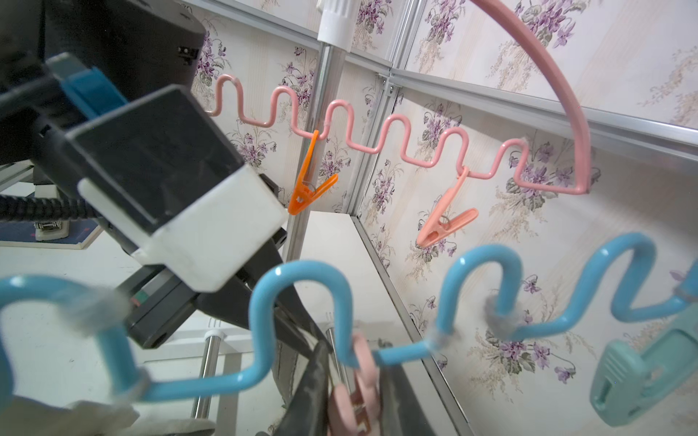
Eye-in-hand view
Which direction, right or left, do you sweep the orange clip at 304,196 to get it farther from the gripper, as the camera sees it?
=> left
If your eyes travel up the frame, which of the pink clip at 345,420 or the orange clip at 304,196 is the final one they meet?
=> the orange clip
